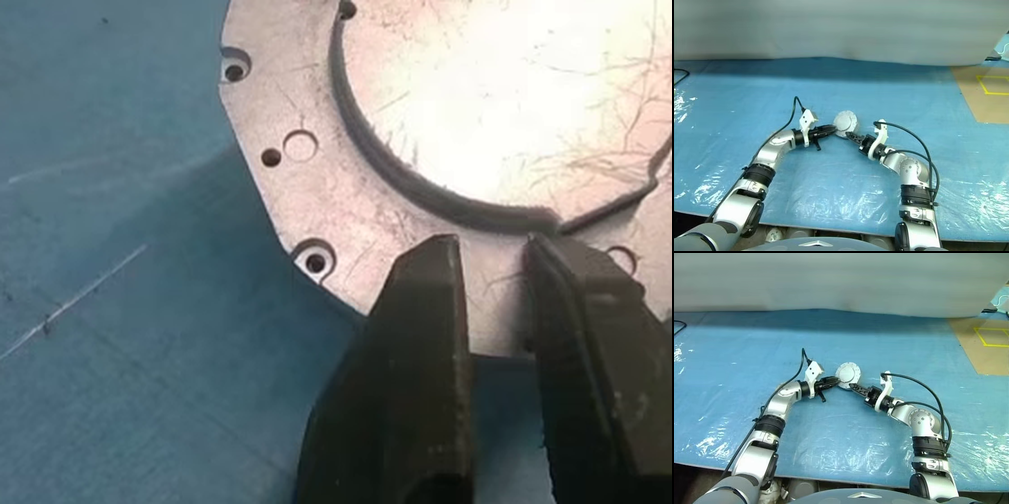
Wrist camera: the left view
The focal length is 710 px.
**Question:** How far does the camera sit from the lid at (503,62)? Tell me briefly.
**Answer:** 10.8 centimetres or so.

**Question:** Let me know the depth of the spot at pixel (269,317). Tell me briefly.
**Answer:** Close to 13.3 centimetres.

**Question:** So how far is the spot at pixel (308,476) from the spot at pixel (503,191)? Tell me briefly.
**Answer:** About 5.2 centimetres apart.

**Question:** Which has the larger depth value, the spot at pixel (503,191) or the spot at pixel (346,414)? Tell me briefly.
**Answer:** Probably the spot at pixel (503,191).

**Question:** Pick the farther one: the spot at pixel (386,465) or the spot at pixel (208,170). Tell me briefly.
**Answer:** I'd go with the spot at pixel (208,170).

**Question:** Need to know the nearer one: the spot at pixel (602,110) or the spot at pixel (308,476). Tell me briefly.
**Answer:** Closer: the spot at pixel (308,476)

